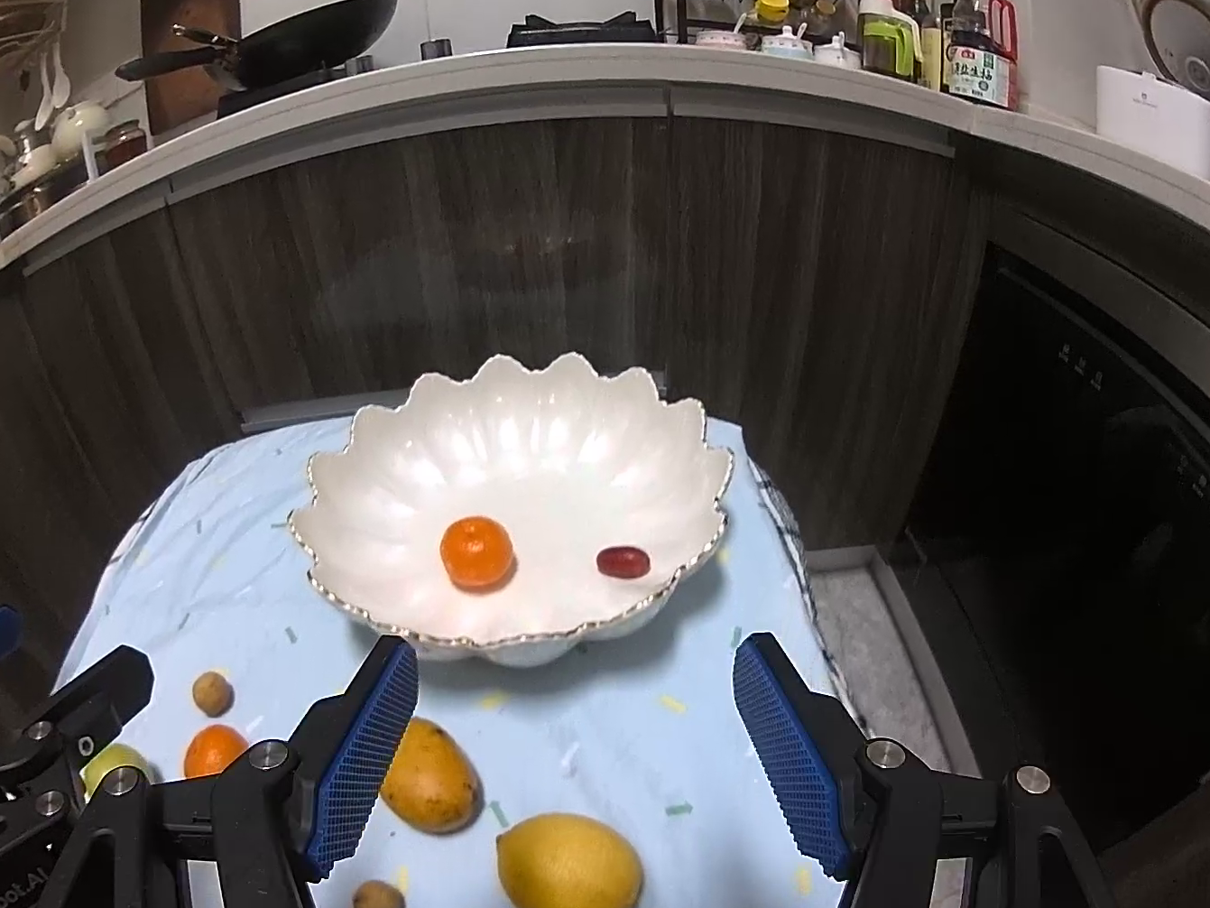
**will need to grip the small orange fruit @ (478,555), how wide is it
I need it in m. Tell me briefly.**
About 0.043m, judging by the image.

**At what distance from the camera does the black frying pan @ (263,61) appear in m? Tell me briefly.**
Its depth is about 0.526m.

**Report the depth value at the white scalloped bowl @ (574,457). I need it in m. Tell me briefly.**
It's roughly 0.442m from the lens.

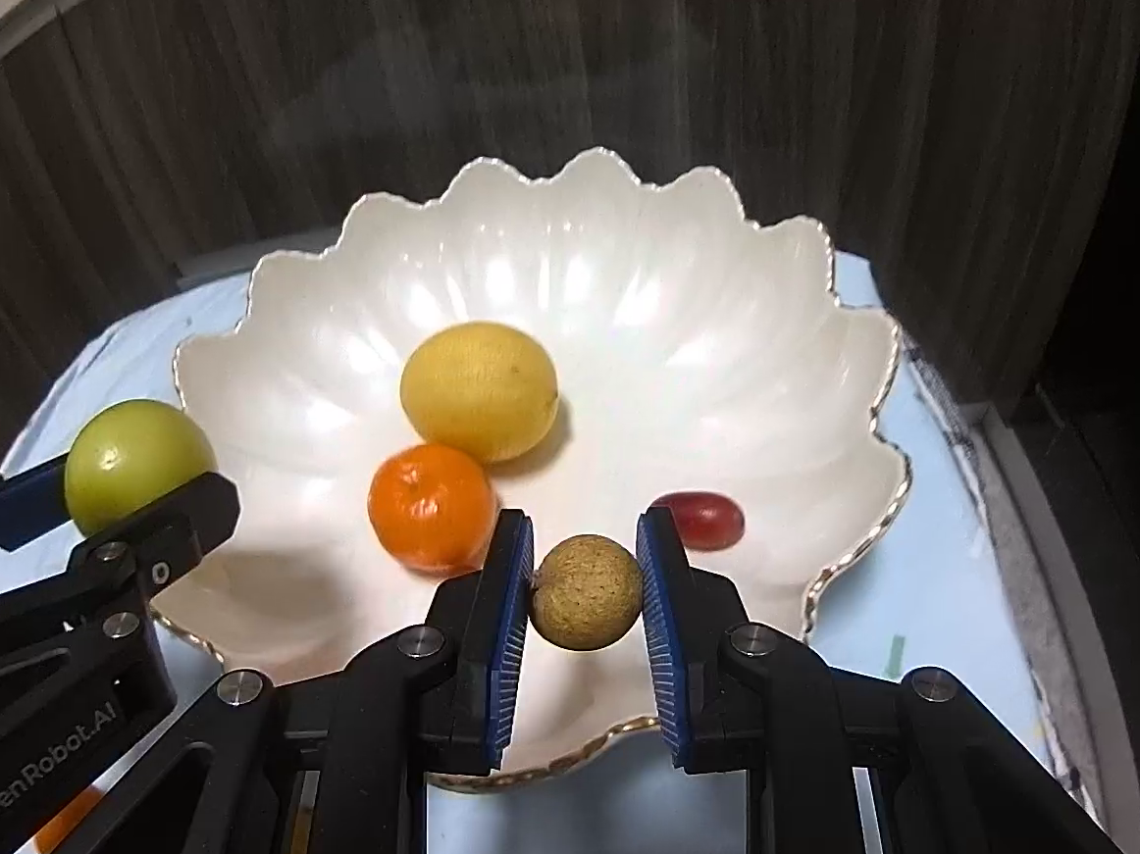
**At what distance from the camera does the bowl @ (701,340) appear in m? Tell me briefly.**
Its depth is about 0.266m.

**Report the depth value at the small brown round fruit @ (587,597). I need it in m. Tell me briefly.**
It's roughly 0.095m from the lens.

